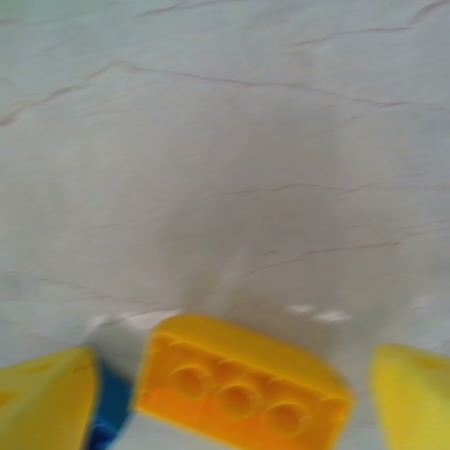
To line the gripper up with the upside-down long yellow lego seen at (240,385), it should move 0.3 cm to the right and 2.1 cm down.
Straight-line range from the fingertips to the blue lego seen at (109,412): 6.5 cm.
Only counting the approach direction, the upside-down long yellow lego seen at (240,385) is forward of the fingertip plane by 1.2 cm.
